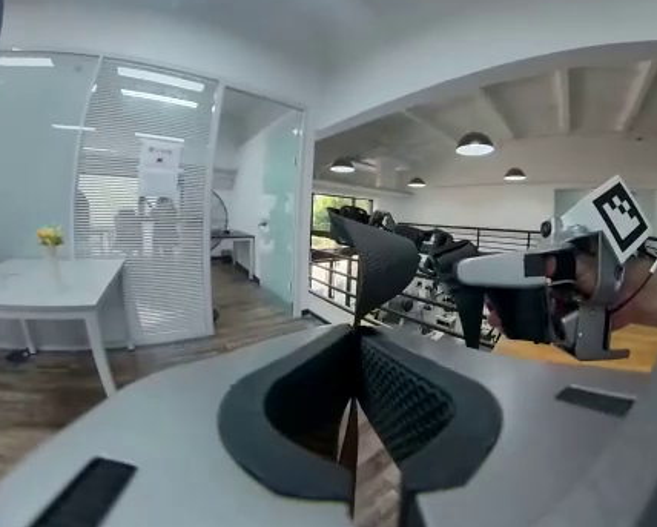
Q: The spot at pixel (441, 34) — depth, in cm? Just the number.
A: 112.9
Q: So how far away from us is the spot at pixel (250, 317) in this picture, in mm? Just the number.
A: 2885
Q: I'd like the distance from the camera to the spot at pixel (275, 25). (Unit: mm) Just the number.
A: 1746
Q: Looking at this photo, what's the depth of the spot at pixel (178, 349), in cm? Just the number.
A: 197.3
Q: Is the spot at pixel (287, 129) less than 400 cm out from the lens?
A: yes
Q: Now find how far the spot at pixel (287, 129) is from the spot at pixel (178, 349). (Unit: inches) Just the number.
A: 102.3
